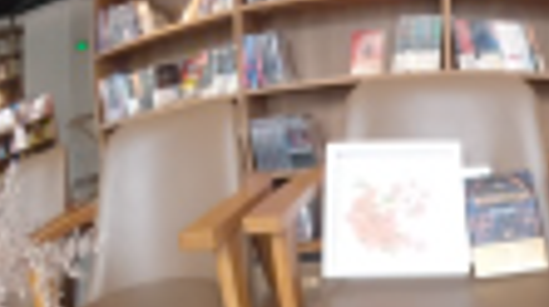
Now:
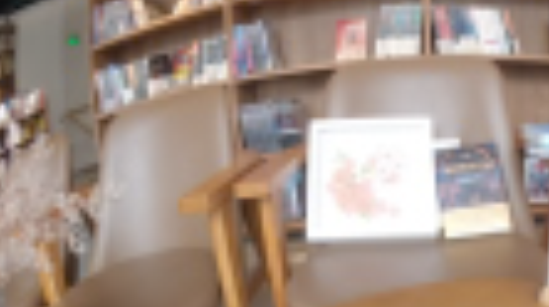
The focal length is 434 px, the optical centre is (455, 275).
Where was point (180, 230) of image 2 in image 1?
[184, 260]
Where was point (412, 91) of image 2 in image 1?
[439, 112]
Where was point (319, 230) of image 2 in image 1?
[336, 266]
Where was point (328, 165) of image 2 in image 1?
[347, 193]
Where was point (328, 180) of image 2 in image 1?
[347, 210]
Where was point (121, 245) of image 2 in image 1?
[120, 270]
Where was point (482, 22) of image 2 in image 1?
[505, 37]
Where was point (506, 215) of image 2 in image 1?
[542, 251]
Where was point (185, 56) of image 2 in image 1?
[193, 66]
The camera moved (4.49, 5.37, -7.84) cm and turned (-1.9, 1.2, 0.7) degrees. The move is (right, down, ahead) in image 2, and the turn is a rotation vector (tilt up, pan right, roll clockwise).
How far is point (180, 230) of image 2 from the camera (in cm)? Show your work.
Match in image 1: (184, 260)
Lens distortion: too large to triangulate
Estimated depth ≈ 93.9 cm
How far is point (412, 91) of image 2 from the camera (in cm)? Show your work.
Match in image 1: (439, 112)
Lens distortion: too large to triangulate
Estimated depth ≈ 99.4 cm
